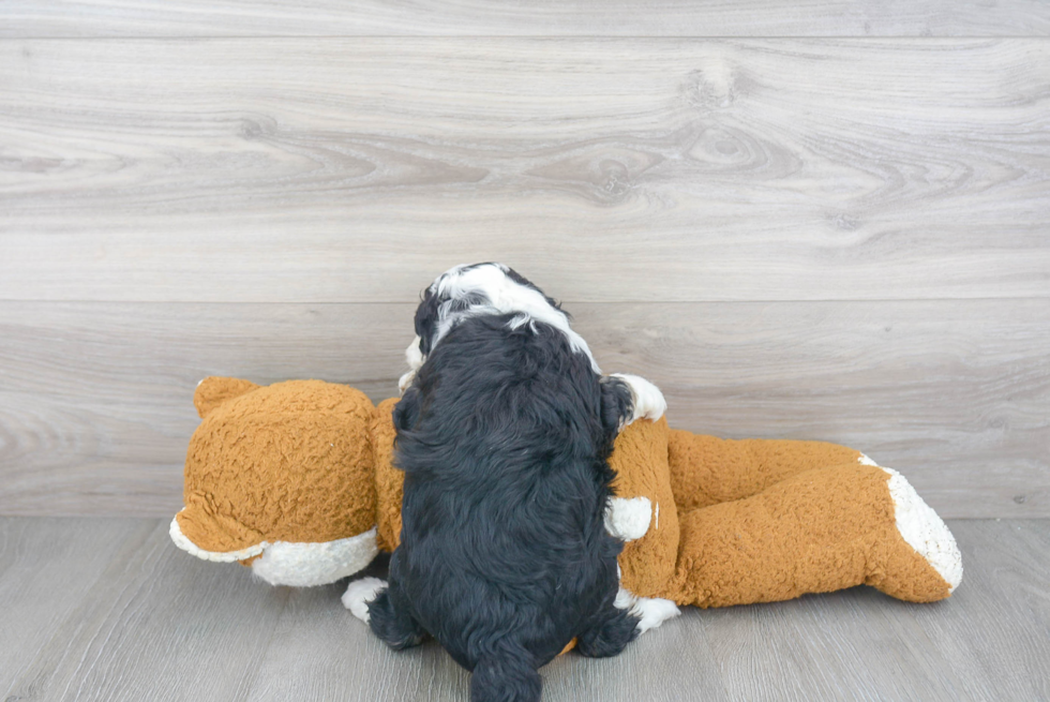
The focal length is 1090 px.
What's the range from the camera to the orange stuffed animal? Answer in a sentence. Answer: The camera is separated from the orange stuffed animal by 0.824 m.
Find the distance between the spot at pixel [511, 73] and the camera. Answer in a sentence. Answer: Seen from the camera, the spot at pixel [511, 73] lies at a depth of 0.872 m.
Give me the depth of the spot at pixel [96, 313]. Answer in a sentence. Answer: In this image, the depth of the spot at pixel [96, 313] is roughly 0.924 m.
